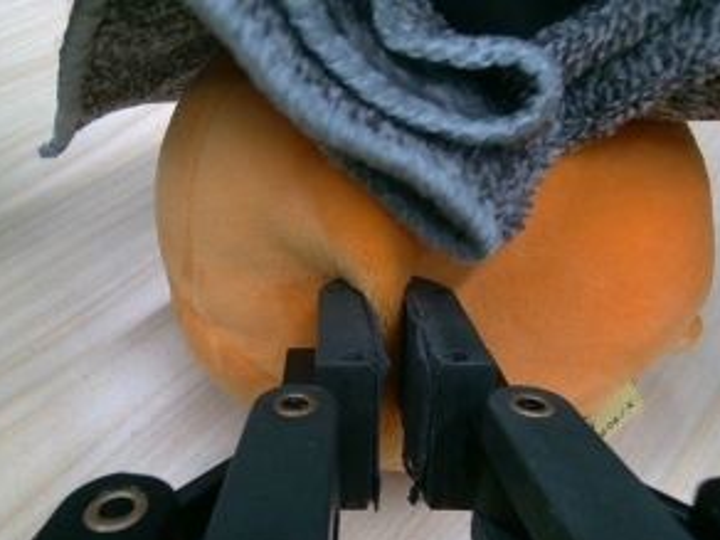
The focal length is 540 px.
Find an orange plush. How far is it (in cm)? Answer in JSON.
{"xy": [583, 299], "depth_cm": 10.2}
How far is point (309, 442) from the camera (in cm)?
6.3
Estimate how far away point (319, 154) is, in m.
0.091
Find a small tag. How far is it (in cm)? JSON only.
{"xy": [630, 403], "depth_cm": 16.4}
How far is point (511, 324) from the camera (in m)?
0.102
